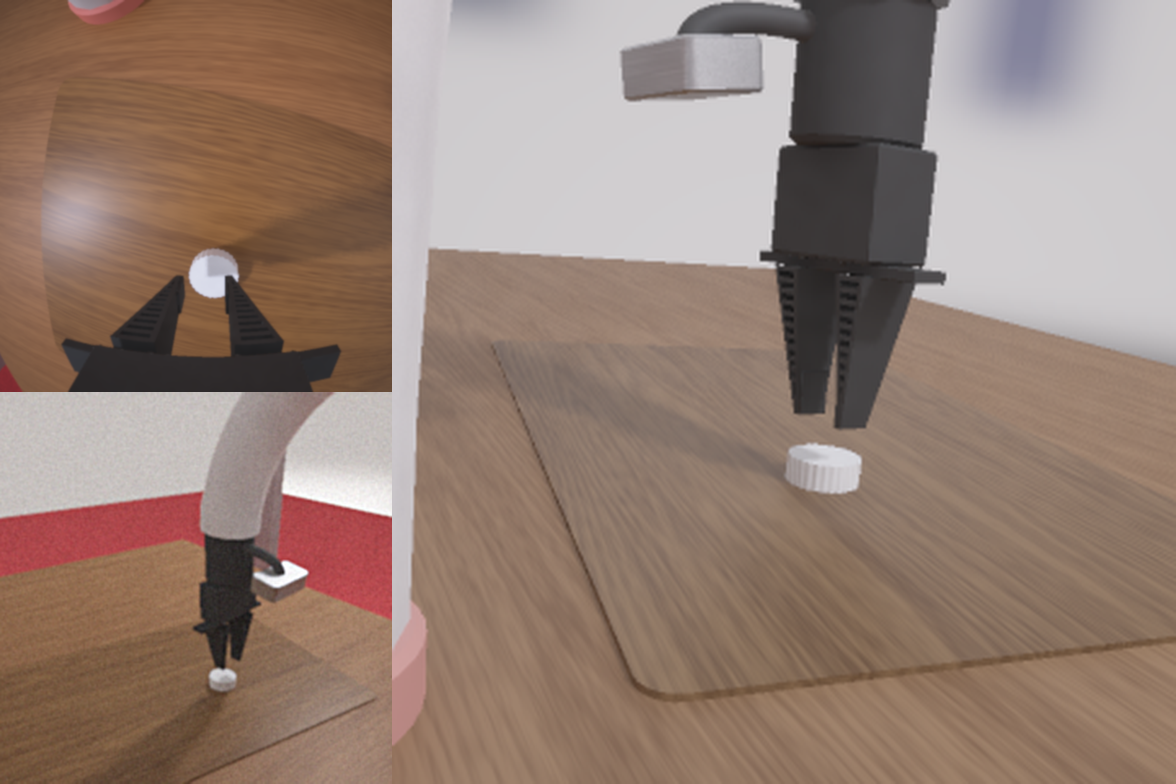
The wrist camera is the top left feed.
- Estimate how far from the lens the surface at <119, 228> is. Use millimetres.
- 203 millimetres
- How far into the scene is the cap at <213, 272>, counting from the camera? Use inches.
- 7.1 inches
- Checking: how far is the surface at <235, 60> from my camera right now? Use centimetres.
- 17.0 centimetres
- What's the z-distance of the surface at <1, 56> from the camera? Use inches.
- 7.9 inches
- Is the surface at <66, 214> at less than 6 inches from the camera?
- no
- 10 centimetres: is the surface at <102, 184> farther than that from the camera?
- yes
